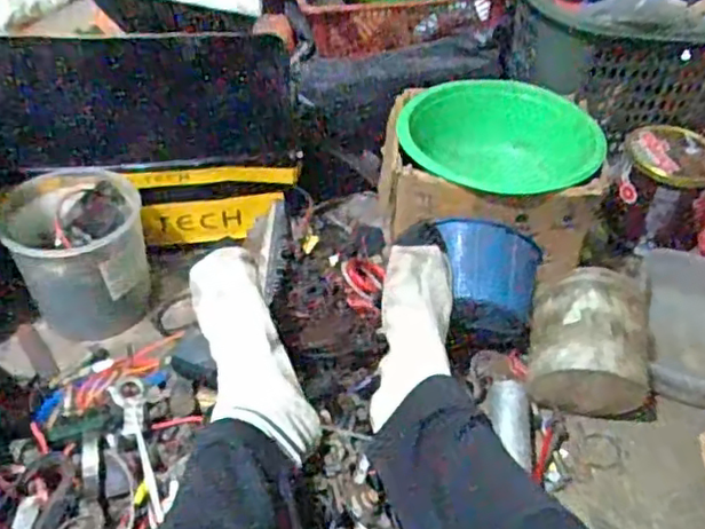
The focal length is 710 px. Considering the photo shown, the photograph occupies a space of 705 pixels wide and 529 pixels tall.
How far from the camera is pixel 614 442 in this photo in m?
0.85

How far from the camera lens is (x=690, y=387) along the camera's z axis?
0.91 meters

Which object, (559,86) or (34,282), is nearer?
(34,282)

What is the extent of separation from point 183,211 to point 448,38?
482 mm

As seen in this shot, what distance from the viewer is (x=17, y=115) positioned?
0.93m

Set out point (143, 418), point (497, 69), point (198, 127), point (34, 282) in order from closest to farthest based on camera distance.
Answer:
point (143, 418) → point (34, 282) → point (198, 127) → point (497, 69)

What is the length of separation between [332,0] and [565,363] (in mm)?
634

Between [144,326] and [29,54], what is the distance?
0.37 m

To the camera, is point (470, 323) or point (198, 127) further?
point (198, 127)

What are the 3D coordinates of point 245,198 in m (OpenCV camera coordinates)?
(-0.154, -0.095, 1.041)

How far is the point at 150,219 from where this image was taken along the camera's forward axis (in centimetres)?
102.4

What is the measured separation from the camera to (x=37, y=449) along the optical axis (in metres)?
0.77

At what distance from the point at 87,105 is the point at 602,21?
2.390 feet

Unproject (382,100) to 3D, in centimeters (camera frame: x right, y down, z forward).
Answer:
(4.7, -25.5, 110.8)

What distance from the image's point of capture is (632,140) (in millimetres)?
1059

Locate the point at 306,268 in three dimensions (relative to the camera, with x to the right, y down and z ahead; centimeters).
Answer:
(-6.6, 0.6, 103.0)

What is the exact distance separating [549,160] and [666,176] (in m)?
0.20

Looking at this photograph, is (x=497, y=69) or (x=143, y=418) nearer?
(x=143, y=418)

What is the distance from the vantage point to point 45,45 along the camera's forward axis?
3.021 feet

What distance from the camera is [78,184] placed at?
95.8 cm

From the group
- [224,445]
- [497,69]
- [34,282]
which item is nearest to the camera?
[224,445]

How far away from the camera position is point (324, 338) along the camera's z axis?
93.4 cm

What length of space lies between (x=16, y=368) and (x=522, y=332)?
626 mm
